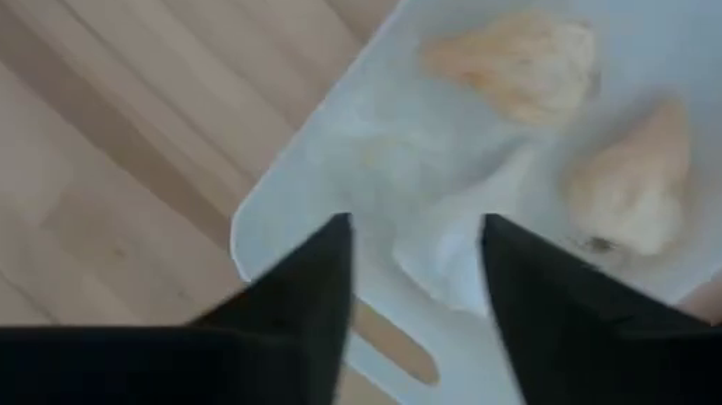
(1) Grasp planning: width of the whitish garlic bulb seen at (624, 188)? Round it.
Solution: 5 cm
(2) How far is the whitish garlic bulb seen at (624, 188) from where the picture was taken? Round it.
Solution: 17 cm
